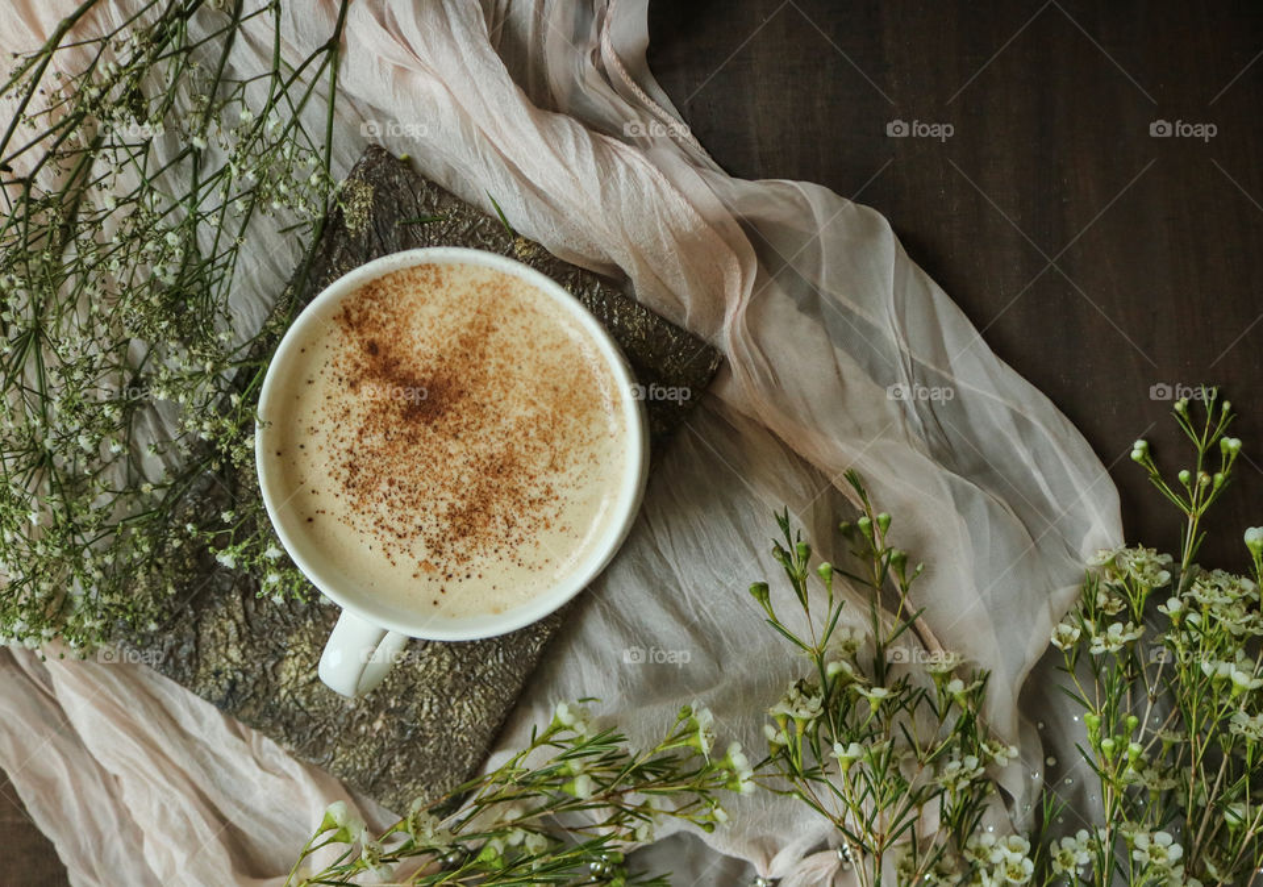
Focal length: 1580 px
Distance, the cup handle @ <358, 656> to the white coffee cup @ <374, 615>, in meters? Round it.
0.01

Tell me the width of the latte in cup @ <449, 440> in the real world. (Unit: meters) Round it.
0.09

Estimate the white coffee cup @ <374, 615>'s real width, not how big it looks in the image. (Unit: meters) Round it.
0.09

